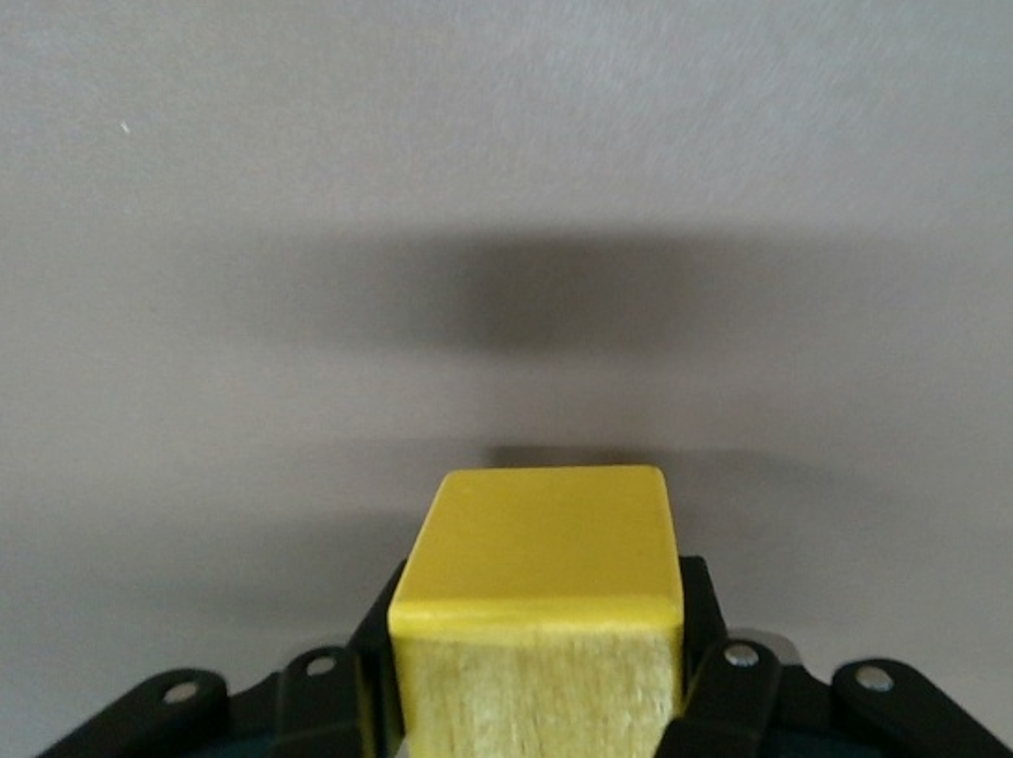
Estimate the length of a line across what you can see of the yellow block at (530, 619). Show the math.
True size ≈ 4.9 cm
Endpoints: (389, 619), (681, 619)
Size in the image = 681 − 389 = 292 px
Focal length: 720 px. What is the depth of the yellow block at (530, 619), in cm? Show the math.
Depth = focal length × true size ÷ size in the image = 720 × 4.9 ÷ 292 = 12.1 cm
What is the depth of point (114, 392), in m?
0.192
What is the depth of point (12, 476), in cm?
20.1
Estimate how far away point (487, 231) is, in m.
0.175
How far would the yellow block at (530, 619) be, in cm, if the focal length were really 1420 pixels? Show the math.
Depth = focal length × true size ÷ size in the image = 1420 × 4.9 ÷ 292 = 23.8 cm
